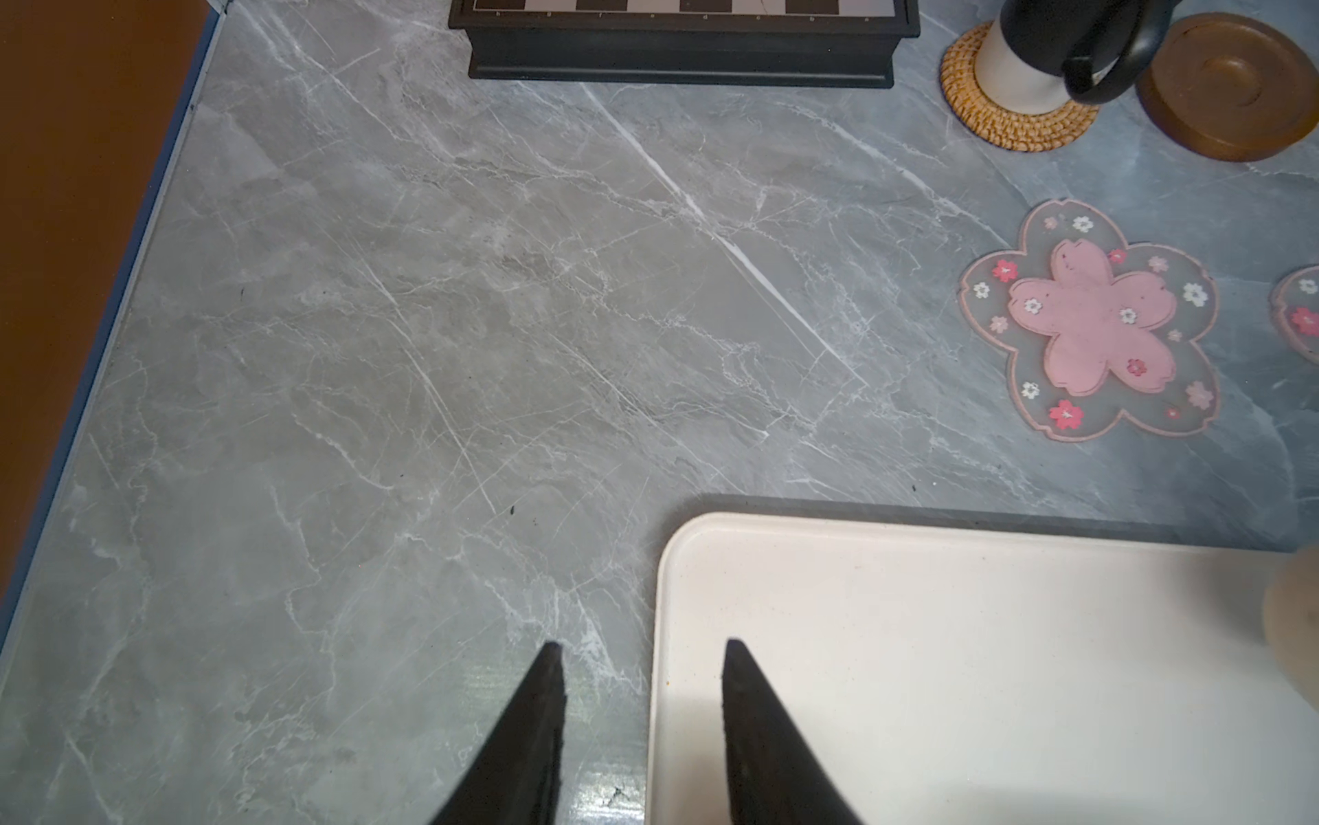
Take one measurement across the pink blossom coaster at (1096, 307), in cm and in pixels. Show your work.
Real size ≈ 14.9 cm
Edge pixels: (1084, 203), (1095, 437)
Size in the image = √((1095 - 1084)² + (437 - 203)²) = 234 px
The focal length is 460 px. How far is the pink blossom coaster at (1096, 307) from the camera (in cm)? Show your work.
Depth = focal length · real size / size in the image = 460 · 14.9 / 234 = 29.3 cm
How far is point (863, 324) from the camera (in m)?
0.296
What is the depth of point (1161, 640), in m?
0.245
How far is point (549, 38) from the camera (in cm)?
32.6
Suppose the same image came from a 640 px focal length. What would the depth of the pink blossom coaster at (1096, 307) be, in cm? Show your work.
Depth = focal length · real size / size in the image = 640 · 14.9 / 234 = 40.8 cm
